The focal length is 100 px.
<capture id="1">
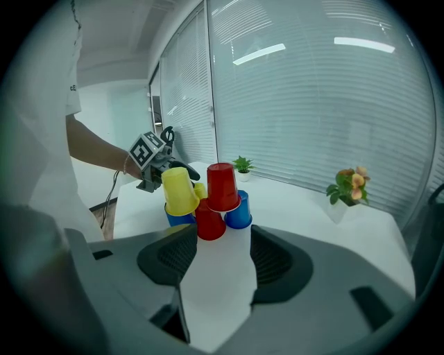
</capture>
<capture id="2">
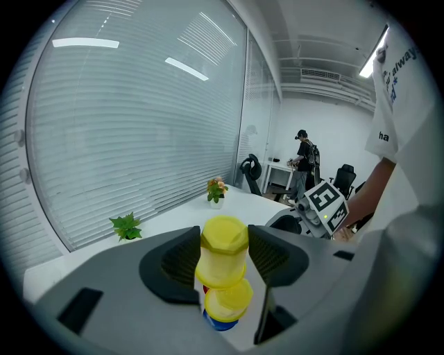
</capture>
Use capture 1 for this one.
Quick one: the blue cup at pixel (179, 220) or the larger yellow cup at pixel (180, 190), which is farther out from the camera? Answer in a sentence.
It's the blue cup.
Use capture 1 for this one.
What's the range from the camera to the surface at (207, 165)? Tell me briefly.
Maybe 71.0 centimeters.
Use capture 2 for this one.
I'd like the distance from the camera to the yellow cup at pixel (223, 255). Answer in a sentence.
I'd say 8.7 centimeters.
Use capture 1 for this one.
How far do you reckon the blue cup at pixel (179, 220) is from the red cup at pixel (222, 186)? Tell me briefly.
Best guess: 12.1 centimeters.
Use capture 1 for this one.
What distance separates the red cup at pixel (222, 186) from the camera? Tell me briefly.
Close to 17.4 centimeters.
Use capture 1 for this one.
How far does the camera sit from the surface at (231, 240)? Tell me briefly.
20.4 centimeters or so.
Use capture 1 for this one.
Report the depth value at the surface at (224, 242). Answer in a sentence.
I'd say 19.9 centimeters.
